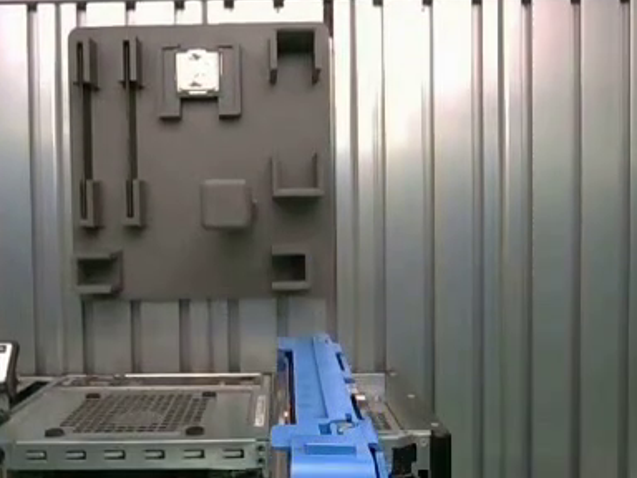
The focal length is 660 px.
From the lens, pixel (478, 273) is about 54.1cm away.
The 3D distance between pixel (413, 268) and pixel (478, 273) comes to 5.3cm.
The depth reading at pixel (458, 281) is 54.0cm.
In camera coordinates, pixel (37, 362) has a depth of 51.9cm.
